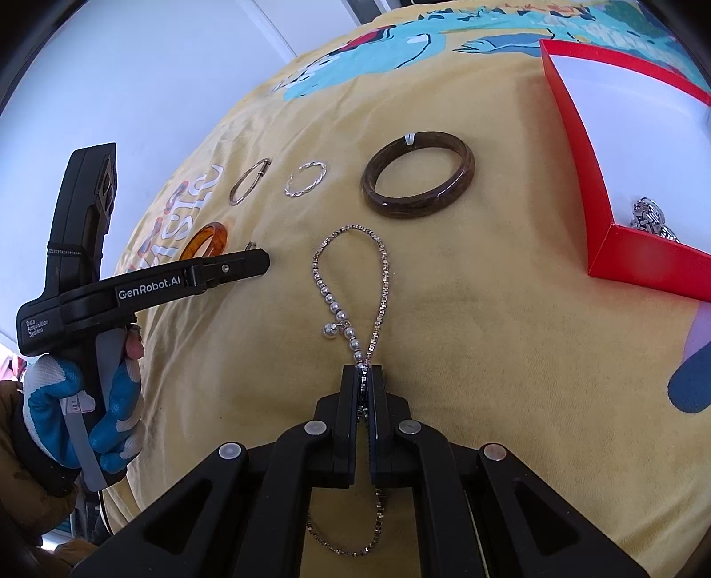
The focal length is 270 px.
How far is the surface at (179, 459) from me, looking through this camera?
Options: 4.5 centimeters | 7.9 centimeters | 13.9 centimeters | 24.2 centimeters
13.9 centimeters

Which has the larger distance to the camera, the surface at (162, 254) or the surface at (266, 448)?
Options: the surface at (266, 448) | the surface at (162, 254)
the surface at (162, 254)

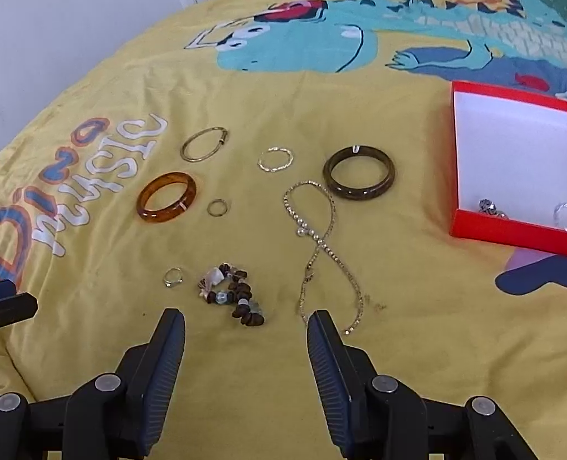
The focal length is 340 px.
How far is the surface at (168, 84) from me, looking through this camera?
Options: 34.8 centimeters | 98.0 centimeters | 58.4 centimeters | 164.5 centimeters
58.4 centimeters

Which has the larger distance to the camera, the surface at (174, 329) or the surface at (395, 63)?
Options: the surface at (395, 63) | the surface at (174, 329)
the surface at (395, 63)

